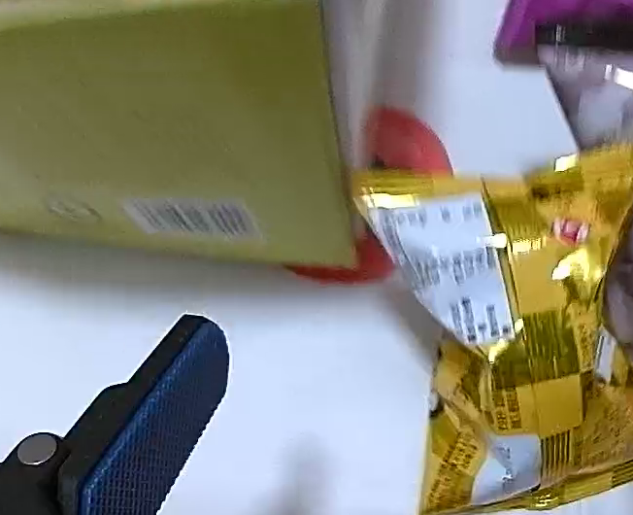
(1) Distance of the white cover at <309, 415> relative to the green cardboard box at <76, 104>? A rough figure will do. Tell me briefly.
Solution: 12 centimeters
(2) Distance of the gold packet at <532, 327> relative to the surface at <170, 161>? A rough figure will do. Tell me briefly.
Solution: 11 centimeters
(3) Distance of the surface at <247, 425> relative to the surface at <197, 90>? A rough figure will do. Tell me briefly.
Solution: 12 centimeters
(4) Distance of the surface at <115, 357> relative to the surface at <539, 215>? A rough figure will do. Tell me briefly.
Solution: 16 centimeters
(5) Distance of the surface at <567, 400> relative to the surface at <395, 215>? A rough figure will do. Tell me briefly.
Solution: 7 centimeters
(6) Give the depth of the gold packet at <532, 327> relative to the camera. A rough figure will do. Tell me briefly.
Solution: Close to 15 centimeters.
